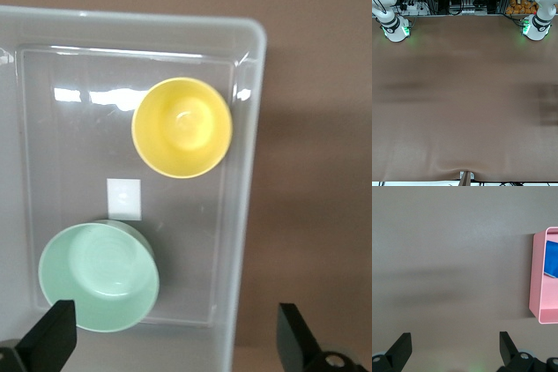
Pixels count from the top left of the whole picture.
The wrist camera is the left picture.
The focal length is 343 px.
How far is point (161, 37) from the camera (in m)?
0.280
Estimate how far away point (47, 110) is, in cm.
34.8
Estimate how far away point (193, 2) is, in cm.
32.0
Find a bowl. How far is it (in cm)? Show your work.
Location: (98, 277)
Endpoints: (92, 223), (105, 331)
Size in the image = √((105 − 92)² + (331 − 223)²) = 109 px
Physical size ≈ 11.4 cm
Depth = focal length × physical size ÷ size in the image = 343 × 11.4 ÷ 109 = 35.9 cm
